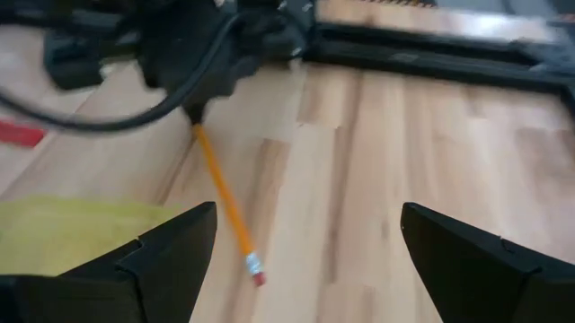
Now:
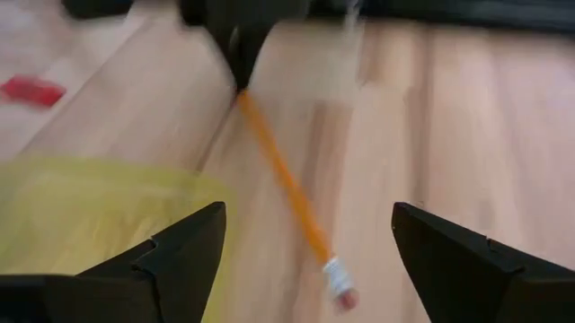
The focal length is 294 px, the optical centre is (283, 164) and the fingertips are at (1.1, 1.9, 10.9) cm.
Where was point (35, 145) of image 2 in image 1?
[20, 185]
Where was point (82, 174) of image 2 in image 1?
[62, 210]
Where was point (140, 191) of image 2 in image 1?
[112, 222]
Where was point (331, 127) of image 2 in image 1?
[272, 161]
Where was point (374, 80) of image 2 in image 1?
[310, 120]
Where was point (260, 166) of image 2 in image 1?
[212, 197]
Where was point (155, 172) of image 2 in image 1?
[125, 206]
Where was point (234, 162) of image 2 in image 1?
[191, 195]
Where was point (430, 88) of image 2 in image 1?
[355, 127]
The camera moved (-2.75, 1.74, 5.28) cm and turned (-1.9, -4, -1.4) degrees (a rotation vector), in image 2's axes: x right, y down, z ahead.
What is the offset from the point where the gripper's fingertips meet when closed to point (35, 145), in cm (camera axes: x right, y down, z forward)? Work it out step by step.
In image 1: (20, 185)
Lens distortion: small
Without the rotation = (20, 185) rotated by (1.9, 4, 1.4) degrees = (55, 168)
Shift in y = 168 - 145 = 23 px
Pixels from centre = 168 - 164 = 4 px
Depth = (focal length * move down - pixels from centre * move ahead) / shift = (294 * 1.74 - 4 * 5.28) / 23 = (511.56 - 21.12) / 23 = 490.44 / 23 = 21.3 cm
Right of the camera ~ -18.2 cm
Down from the camera ~ -1.4 cm
From the fingertips = (right, down, depth) - fingertips = (-18.2, -1.4, 21.3) - (1.1, 1.9, 10.9) = (-19.3, -3.3, 10.4) cm
Between the fingers? no
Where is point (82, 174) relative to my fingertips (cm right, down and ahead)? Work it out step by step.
In image 1: (62, 210)
Lens distortion: small
Without the rotation = (62, 210) rotated by (1.9, 4, 1.4) degrees = (93, 193)
Shift in y = 193 - 174 = 19 px
Pixels from centre = 193 - 164 = 29 px
Depth = (focal length * move down - pixels from centre * move ahead) / shift = (294 * 1.74 - 29 * 5.28) / 19 = (511.56 - 153.12) / 19 = 358.44 / 19 = 18.9 cm
Right of the camera ~ -13.1 cm
Down from the camera ~ 0.7 cm
From the fingertips = (right, down, depth) - fingertips = (-13.1, 0.7, 18.9) - (1.1, 1.9, 10.9) = (-14.2, -1.2, 8.0) cm
Between the fingers? no
